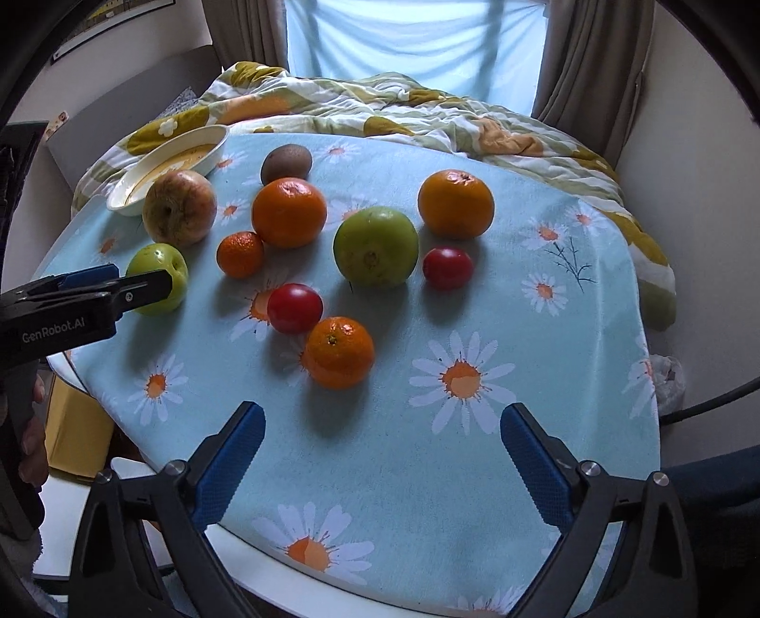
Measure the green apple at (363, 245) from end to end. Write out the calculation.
True span ≈ 5.1 cm
Edges: (333, 243), (418, 249)
Apparent span = √((418 − 333)² + (249 − 243)²) = 85 px
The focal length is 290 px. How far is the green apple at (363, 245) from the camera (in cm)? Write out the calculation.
Distance from the camera = focal length × true span / apparent span = 290 × 5.1 / 85 = 17.4 cm
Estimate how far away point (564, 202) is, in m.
0.261
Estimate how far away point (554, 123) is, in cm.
90.2
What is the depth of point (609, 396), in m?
0.140
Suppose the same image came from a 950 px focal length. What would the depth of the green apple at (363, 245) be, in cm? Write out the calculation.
Distance from the camera = focal length × true span / apparent span = 950 × 5.1 / 85 = 57.0 cm
